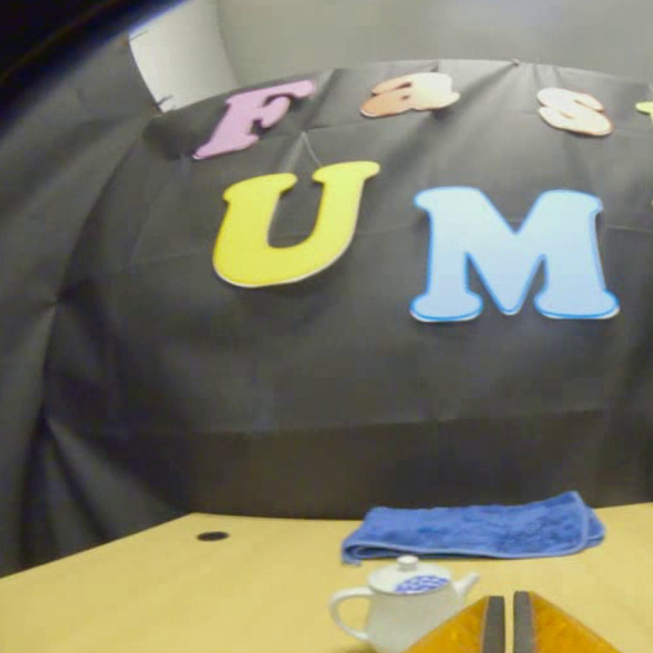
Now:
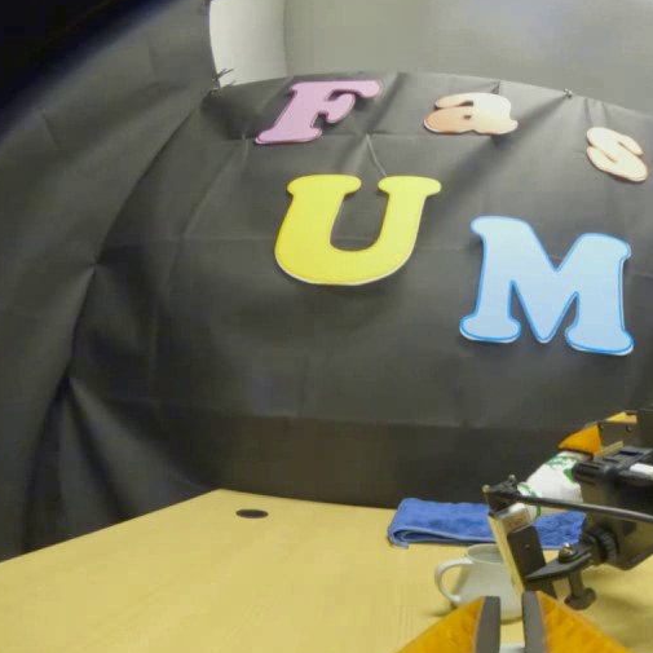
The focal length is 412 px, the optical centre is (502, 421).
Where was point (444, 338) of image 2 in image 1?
[397, 324]
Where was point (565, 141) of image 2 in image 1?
[514, 105]
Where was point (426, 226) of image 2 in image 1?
[366, 210]
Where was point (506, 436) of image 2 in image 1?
[485, 426]
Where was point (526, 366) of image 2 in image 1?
[494, 344]
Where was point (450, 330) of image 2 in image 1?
[403, 315]
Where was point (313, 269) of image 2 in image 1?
[251, 272]
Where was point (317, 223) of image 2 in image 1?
[253, 225]
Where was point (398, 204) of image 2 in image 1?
[334, 192]
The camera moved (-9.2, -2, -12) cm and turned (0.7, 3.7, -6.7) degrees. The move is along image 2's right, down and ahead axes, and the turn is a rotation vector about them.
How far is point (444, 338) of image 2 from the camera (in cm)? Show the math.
In image 1: (397, 324)
Lens distortion: too large to triangulate
Depth by eye ≈ 81.5 cm
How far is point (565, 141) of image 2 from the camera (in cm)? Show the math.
In image 1: (514, 105)
Lens distortion: too large to triangulate
Depth by eye ≈ 90.8 cm
